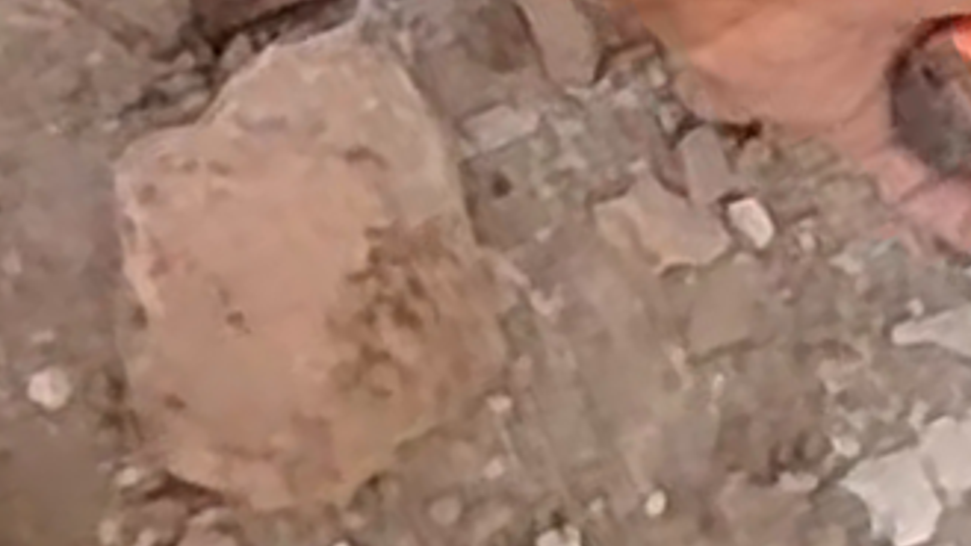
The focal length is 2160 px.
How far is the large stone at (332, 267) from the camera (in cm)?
58.6
